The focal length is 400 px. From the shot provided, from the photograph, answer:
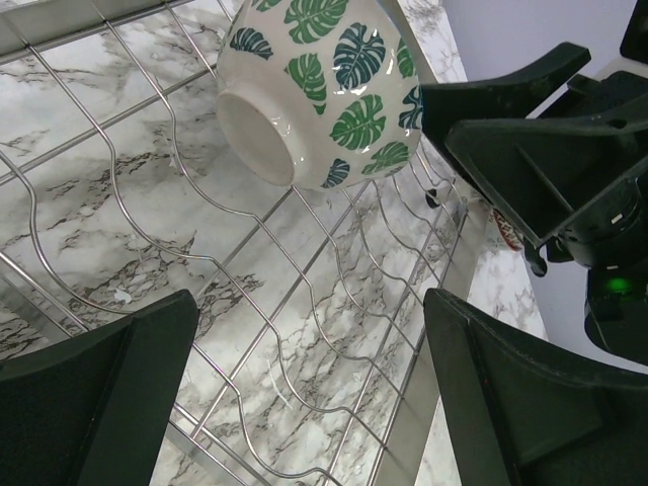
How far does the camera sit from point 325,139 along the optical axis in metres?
0.173

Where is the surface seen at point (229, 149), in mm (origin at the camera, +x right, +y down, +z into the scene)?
(-68, -69, 275)

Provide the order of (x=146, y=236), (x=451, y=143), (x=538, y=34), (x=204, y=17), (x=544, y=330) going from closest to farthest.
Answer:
(x=451, y=143) → (x=146, y=236) → (x=204, y=17) → (x=538, y=34) → (x=544, y=330)

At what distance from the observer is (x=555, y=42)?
0.620 m

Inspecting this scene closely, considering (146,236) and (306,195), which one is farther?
(306,195)

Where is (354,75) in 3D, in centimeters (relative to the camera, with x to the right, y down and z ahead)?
(1.1, -7.0, 16.1)

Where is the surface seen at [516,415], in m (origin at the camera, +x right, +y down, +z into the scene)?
(0.038, 0.034, 0.080)

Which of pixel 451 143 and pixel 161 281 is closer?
pixel 451 143

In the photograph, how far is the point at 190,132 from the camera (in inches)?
10.06

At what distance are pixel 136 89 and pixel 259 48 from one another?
115 mm

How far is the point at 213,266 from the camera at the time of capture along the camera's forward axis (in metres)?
0.248

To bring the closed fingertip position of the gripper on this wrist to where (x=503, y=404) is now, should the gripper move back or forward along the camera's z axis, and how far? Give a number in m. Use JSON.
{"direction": "back", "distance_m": 0.064}

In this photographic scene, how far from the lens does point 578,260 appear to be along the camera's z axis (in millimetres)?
295

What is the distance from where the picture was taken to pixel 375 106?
16.9cm

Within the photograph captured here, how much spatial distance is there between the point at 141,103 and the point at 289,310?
16.3cm

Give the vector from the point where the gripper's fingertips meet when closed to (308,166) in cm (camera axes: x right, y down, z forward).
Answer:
(-0.2, -5.7, 3.6)

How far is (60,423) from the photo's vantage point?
0.074m

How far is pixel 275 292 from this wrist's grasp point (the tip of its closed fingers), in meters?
0.134

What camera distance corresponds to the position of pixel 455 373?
116mm

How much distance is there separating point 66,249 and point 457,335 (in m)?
0.183

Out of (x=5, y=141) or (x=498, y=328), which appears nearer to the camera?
(x=498, y=328)

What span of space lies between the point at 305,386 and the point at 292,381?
0.042ft

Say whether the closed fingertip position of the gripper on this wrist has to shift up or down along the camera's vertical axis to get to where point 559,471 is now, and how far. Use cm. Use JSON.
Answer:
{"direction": "down", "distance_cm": 2.1}

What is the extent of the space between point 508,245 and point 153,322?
46.1cm

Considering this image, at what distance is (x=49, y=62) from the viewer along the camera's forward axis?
0.203 meters

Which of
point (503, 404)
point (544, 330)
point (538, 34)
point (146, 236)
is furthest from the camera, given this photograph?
point (544, 330)

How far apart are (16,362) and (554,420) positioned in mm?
105
